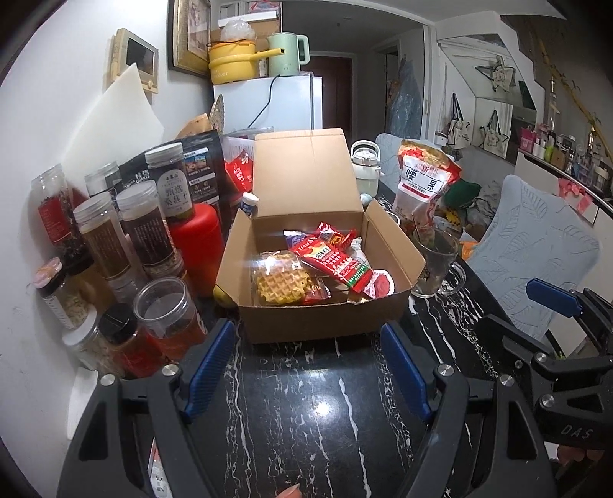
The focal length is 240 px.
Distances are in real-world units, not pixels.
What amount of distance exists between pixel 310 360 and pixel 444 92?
2.303m

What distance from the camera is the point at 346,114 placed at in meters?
3.375

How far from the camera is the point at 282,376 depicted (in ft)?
0.957

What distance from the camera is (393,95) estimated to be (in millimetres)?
1842

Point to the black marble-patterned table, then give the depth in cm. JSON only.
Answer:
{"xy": [307, 402], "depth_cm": 26.0}

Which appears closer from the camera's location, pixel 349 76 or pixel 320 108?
pixel 320 108

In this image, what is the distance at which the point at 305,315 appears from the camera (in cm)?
29.1

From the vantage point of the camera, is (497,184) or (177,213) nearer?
(177,213)

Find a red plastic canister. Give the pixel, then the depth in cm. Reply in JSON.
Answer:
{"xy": [197, 245], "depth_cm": 34.3}

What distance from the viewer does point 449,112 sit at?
1524mm

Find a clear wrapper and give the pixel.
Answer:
(286, 284)

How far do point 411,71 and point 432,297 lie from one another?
233.4 cm

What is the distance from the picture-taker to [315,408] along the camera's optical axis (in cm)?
25.3

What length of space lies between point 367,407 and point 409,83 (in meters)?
2.482

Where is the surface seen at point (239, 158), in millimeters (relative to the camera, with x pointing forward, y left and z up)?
(610, 188, 289)

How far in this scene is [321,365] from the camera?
0.999 feet

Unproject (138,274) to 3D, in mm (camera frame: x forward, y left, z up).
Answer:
(272, 236, -22)

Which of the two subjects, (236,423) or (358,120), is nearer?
(236,423)

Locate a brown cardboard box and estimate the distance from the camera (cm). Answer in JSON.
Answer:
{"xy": [322, 318], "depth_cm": 29.8}

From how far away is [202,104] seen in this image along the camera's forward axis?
0.892 meters

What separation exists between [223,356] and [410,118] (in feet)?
7.825
